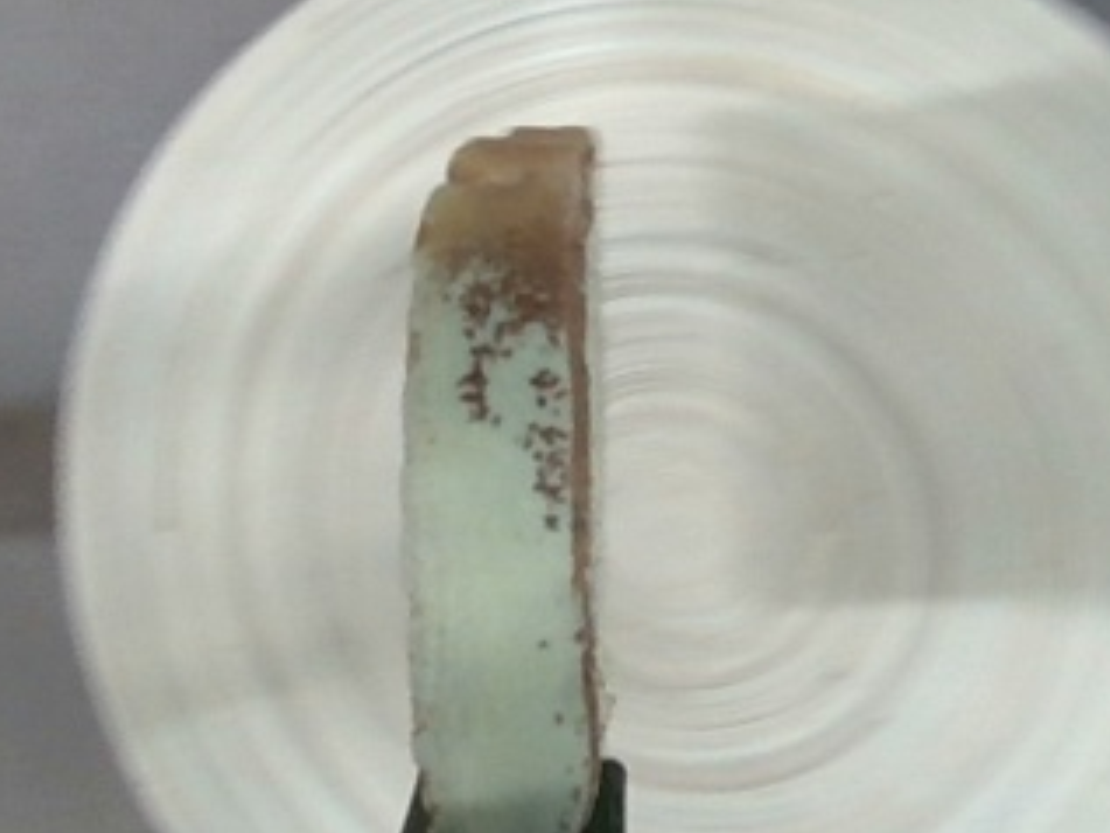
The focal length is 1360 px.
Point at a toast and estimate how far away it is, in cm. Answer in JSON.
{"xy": [509, 512], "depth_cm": 11.8}
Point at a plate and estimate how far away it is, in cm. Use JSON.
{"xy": [989, 512], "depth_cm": 30.8}
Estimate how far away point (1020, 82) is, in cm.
27.4
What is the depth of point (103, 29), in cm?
36.0
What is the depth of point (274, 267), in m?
0.324
